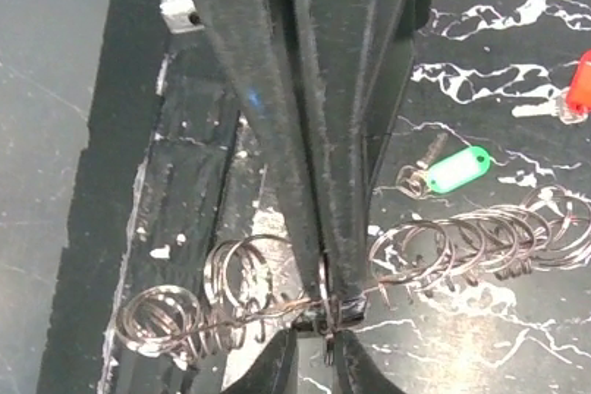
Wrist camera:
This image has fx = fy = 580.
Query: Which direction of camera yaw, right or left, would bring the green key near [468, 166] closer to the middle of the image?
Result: right
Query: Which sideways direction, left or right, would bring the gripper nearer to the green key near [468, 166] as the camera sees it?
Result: right
